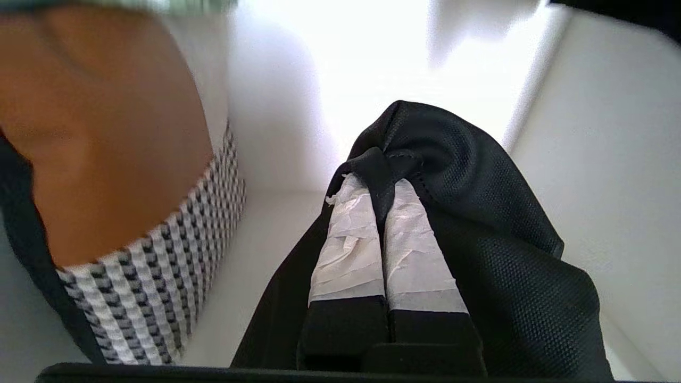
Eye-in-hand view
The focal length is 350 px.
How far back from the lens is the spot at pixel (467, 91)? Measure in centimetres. ~71.4 cm
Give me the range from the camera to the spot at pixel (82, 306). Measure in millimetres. ~314 mm
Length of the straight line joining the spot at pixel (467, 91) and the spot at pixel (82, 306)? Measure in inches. ~27.9 in
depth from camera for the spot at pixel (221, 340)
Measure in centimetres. ~49.1 cm
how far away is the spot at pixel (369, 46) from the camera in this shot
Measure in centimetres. ~63.6 cm
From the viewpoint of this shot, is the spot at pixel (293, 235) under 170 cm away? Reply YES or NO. YES
